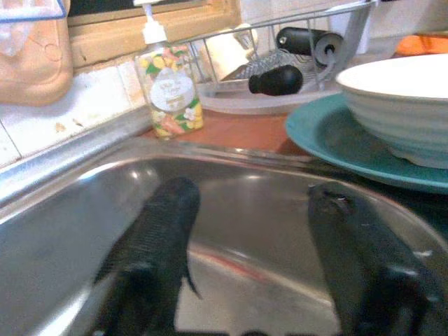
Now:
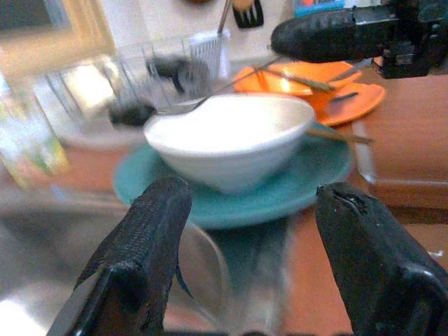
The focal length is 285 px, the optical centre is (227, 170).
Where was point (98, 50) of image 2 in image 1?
[227, 22]
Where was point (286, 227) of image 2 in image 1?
out of view
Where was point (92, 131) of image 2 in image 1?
[224, 96]
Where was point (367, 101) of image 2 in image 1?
out of view
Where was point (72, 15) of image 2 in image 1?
out of view
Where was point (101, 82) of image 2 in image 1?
[238, 49]
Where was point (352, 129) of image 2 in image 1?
out of view
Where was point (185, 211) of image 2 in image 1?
on the gripper
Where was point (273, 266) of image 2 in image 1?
out of view
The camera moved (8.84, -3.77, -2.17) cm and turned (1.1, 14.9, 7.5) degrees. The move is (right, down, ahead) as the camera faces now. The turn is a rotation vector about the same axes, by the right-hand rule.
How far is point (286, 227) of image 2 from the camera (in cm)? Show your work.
In image 1: out of view, so can't triangulate
Depth by eye ~ 23.1 cm
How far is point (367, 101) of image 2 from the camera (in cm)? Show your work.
In image 1: out of view, so can't triangulate
Depth by eye ~ 42.4 cm
